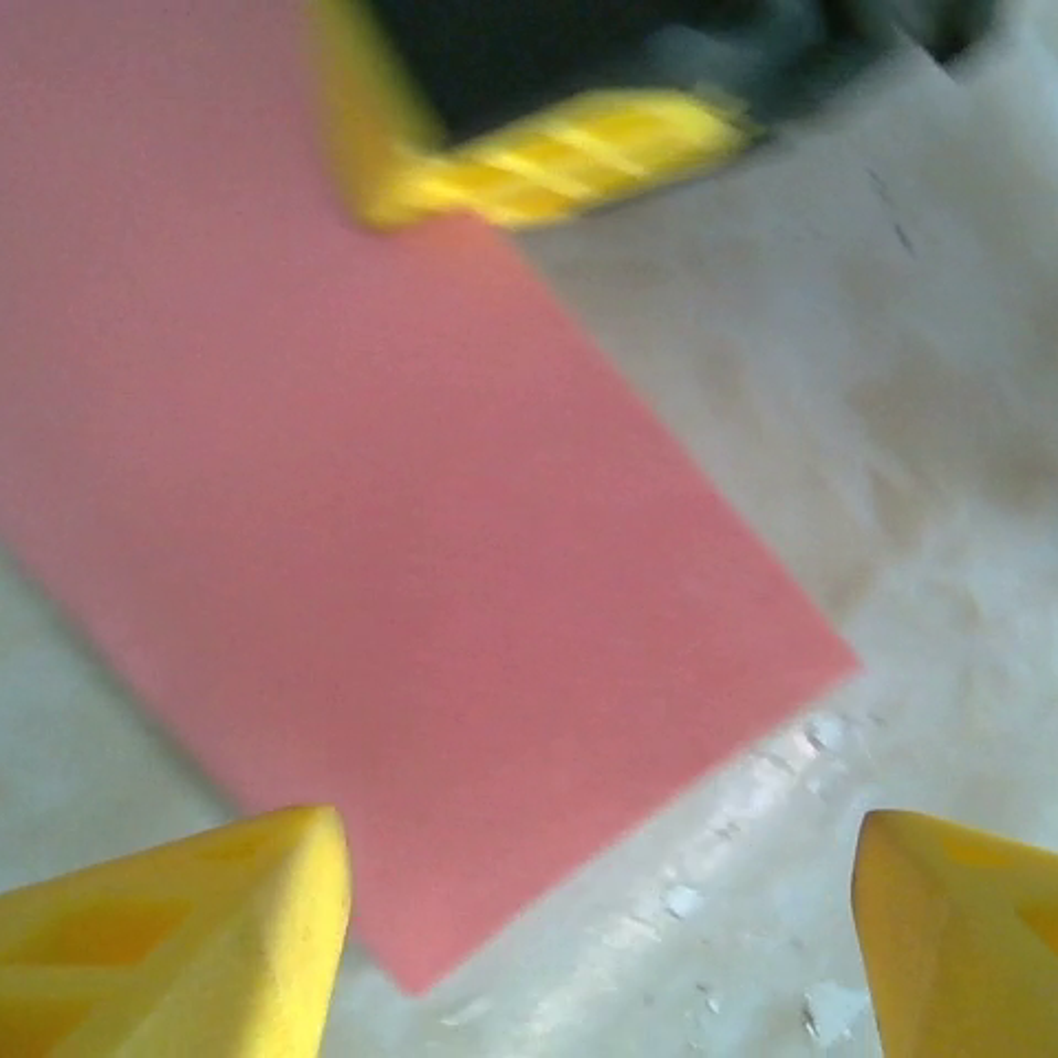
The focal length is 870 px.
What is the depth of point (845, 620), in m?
0.193
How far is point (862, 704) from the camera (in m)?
0.191
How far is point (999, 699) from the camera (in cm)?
20.3
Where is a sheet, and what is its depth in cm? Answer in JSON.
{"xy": [344, 508], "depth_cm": 16.3}
